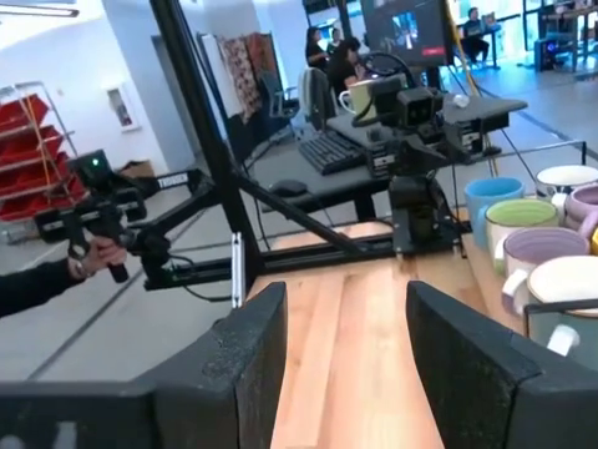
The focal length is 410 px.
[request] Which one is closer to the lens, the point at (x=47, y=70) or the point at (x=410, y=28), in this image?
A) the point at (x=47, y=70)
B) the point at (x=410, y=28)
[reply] B
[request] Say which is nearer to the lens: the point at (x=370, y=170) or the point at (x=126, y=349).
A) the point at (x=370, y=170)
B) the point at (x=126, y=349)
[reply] A
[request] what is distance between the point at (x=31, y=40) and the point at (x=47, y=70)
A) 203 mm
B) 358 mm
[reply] B
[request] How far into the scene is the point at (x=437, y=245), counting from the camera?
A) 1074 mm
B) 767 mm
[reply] B
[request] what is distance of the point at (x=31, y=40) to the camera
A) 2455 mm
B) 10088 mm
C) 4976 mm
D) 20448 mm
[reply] C
